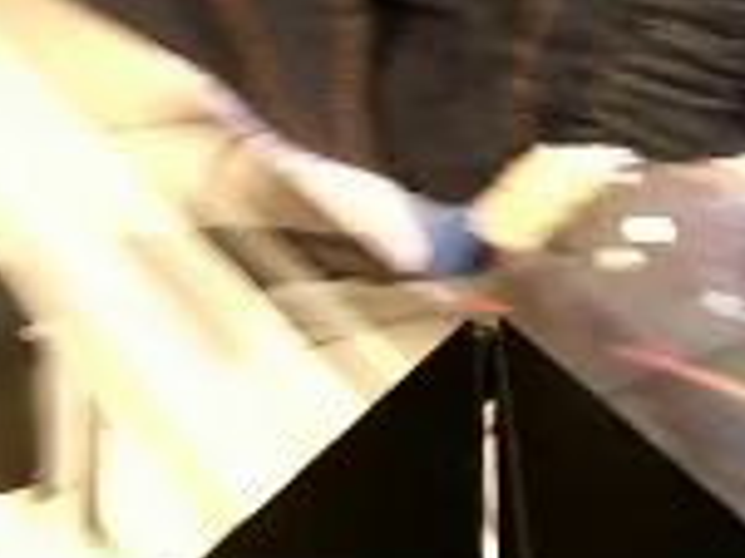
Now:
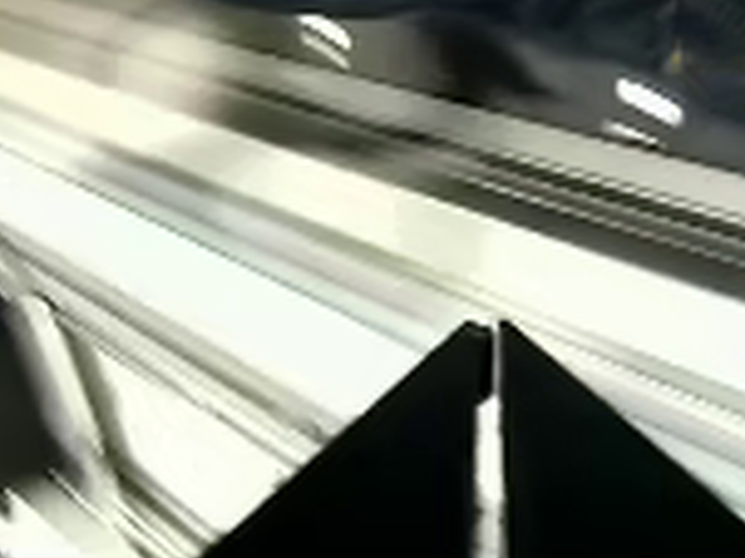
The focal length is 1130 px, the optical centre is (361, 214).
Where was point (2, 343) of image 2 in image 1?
[24, 421]
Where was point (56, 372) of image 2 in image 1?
[61, 467]
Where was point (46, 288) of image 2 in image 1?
[81, 404]
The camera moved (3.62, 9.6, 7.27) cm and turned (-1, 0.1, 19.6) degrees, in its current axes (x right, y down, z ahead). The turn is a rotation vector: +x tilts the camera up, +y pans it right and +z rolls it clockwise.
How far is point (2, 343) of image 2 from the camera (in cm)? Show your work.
Same point in image 1: (24, 421)
Lens distortion: small
With the camera's turn undone = (24, 421) rotated by (1, -0.1, -19.6) degrees = (109, 502)
Parallax in y = 502 - 343 = 159 px
Pixels from centre = 502 - 214 = 288 px
Depth = (focal length * move down - pixels from centre * move ahead) / parallax = (1130 * 9.6 - 288 * 7.27) / 159 = (10848 - 2093.76) / 159 = 8754.24 / 159 = 55.1 cm
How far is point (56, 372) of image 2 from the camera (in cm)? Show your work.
Same point in image 1: (61, 467)
Lens distortion: small
With the camera's turn undone = (61, 467) rotated by (1, -0.1, -19.6) degrees = (159, 533)
Parallax in y = 533 - 372 = 161 px
Pixels from centre = 533 - 214 = 319 px
Depth = (focal length * move down - pixels from centre * move ahead) / parallax = (1130 * 9.6 - 319 * 7.27) / 161 = (10848 - 2319.13) / 161 = 8528.87 / 161 = 53.0 cm
